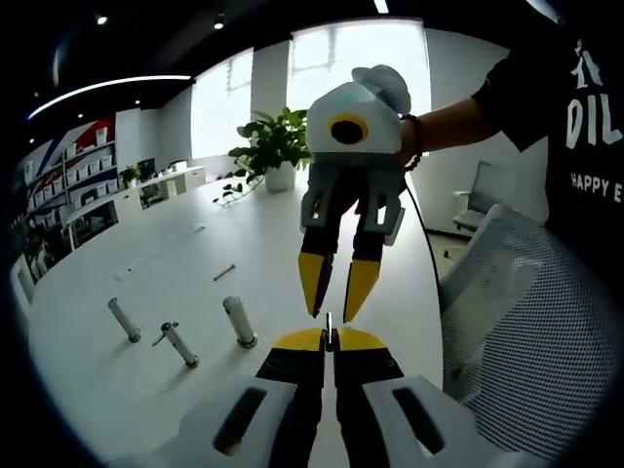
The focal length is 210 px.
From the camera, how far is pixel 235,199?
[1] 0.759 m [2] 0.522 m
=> 1
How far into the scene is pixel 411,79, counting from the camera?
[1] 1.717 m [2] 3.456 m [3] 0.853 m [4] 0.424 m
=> 1
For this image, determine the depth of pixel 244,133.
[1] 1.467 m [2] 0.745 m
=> 2
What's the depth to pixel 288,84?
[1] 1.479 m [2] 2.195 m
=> 2
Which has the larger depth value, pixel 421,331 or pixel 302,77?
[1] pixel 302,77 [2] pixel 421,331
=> 1
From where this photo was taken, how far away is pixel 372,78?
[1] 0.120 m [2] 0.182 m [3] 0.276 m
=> 1
